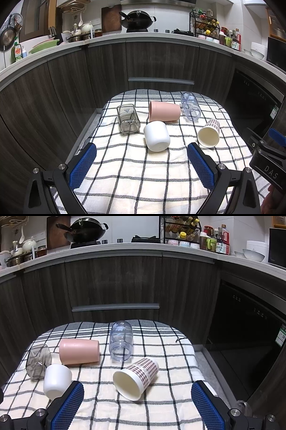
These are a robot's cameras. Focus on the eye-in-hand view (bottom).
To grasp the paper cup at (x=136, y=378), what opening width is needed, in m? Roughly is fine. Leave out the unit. 0.06
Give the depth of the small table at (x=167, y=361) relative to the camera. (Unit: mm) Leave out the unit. 397
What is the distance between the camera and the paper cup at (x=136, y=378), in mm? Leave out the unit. 265
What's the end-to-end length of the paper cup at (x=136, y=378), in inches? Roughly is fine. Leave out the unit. 4
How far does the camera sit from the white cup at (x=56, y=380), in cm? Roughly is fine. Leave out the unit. 26
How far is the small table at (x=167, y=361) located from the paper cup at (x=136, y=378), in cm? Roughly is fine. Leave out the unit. 16
